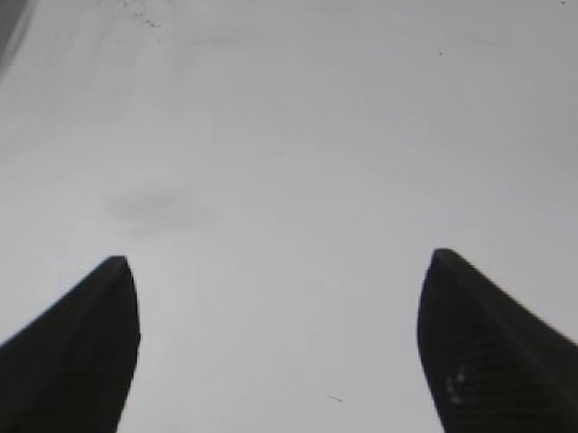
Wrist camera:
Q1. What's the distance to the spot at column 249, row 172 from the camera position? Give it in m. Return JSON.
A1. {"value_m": 0.379}

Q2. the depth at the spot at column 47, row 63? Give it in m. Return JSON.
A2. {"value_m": 0.419}

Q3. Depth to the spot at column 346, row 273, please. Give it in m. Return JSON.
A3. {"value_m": 0.347}

